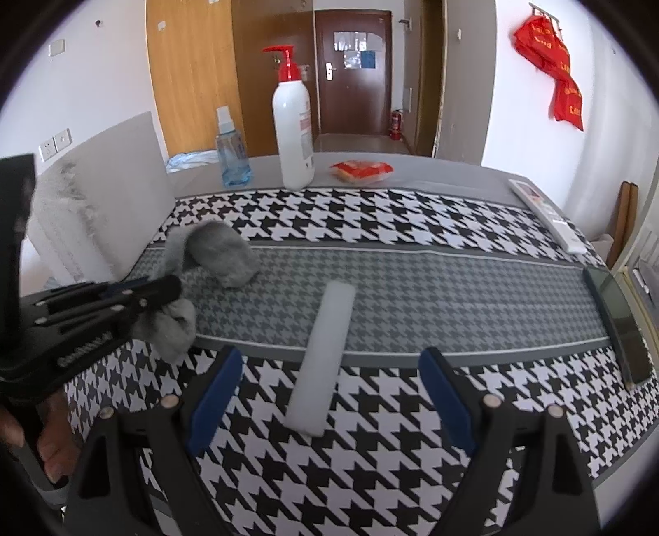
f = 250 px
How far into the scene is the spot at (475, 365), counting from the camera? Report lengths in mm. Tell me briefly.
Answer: Roughly 143 millimetres from the viewpoint.
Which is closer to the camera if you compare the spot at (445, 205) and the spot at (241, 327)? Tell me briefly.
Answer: the spot at (241, 327)
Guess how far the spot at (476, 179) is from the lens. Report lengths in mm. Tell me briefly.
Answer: Roughly 355 millimetres from the viewpoint.
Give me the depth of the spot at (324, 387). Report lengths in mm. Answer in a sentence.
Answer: That's 134 millimetres.
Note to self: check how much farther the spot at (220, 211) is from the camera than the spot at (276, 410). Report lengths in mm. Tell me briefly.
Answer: Around 166 millimetres, I think.
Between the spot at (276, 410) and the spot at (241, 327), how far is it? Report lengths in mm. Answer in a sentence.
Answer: It's about 68 millimetres.
